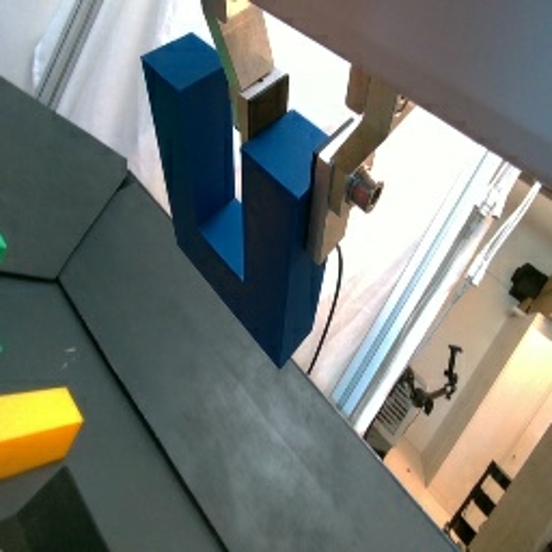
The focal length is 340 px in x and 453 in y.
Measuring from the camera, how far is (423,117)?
538 mm

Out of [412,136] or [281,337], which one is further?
[412,136]

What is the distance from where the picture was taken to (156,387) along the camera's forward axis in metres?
0.463

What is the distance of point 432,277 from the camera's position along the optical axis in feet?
1.651

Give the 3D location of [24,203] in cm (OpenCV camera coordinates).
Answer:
(-35.4, -8.1, 48.4)

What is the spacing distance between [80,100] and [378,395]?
0.847 metres

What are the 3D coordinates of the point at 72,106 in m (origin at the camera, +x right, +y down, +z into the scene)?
(-0.495, -0.324, 0.840)

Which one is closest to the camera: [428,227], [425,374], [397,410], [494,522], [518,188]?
[428,227]

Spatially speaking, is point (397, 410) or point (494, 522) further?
point (494, 522)

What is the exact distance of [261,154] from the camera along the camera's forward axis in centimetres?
12.9

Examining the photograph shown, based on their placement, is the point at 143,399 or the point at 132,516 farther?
the point at 143,399

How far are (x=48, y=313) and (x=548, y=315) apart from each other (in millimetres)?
4346

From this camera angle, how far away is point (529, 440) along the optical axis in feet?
11.006

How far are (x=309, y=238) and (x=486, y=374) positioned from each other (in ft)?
15.048

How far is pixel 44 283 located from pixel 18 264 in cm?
4.5

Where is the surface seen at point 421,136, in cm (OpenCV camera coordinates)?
(24.4, -17.1, 53.9)

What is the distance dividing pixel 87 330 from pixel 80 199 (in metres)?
0.180

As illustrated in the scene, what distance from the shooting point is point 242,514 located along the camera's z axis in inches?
15.80

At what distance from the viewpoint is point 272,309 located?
0.167 metres

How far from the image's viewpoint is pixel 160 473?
1.330ft

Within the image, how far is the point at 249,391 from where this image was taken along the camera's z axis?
479mm

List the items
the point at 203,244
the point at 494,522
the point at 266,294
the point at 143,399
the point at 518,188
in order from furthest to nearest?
the point at 518,188 → the point at 494,522 → the point at 143,399 → the point at 203,244 → the point at 266,294

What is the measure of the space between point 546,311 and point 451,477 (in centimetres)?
167.1
